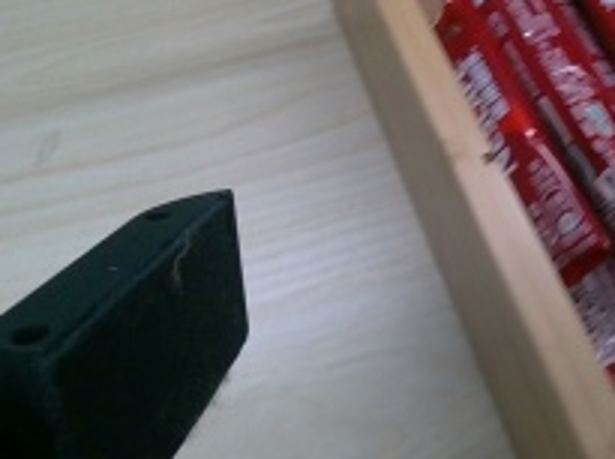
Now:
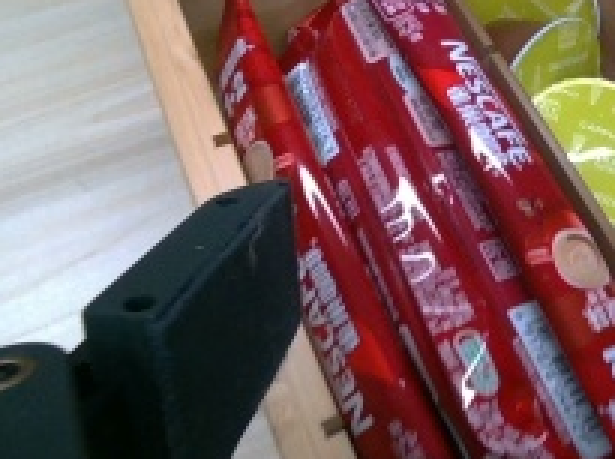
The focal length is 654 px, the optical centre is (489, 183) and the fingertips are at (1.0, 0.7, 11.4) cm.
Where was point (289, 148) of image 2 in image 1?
out of view
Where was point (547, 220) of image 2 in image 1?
out of view
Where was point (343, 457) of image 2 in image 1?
[498, 175]
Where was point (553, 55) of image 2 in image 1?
out of view
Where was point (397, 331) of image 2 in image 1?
[536, 103]
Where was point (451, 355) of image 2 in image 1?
[579, 113]
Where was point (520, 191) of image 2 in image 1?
out of view
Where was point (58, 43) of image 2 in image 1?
out of view
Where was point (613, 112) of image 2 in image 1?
out of view
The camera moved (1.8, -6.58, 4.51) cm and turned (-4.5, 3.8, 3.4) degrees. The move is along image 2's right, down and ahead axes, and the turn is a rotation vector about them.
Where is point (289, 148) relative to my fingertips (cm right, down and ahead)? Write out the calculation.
Match in image 1: out of view, so can't triangulate
Estimated depth ≈ 14.8 cm
Right of the camera = (x - centre x) · depth / focal length = (289 - 489) · 14.8 / 654 = -4.5 cm
Down from the camera = (y - centre y) · depth / focal length = (148 - 183) · 14.8 / 654 = -0.8 cm
From the fingertips = (right, down, depth) - fingertips = (-4.5, -0.8, 14.8) - (1.0, 0.7, 11.4) = (-5.5, -1.5, 3.4) cm
Is that point where the fingertips would close? no
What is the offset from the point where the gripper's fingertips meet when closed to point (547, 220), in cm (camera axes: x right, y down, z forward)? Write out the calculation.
Match in image 1: out of view, so can't triangulate
Estimated depth ≈ 13.9 cm
Right of the camera = (x - centre x) · depth / focal length = (547 - 489) · 13.9 / 654 = 1.2 cm
Down from the camera = (y - centre y) · depth / focal length = (220 - 183) · 13.9 / 654 = 0.8 cm
From the fingertips = (right, down, depth) - fingertips = (1.2, 0.8, 13.9) - (1.0, 0.7, 11.4) = (0.2, 0.1, 2.5) cm
Is that point where the fingertips would close? no
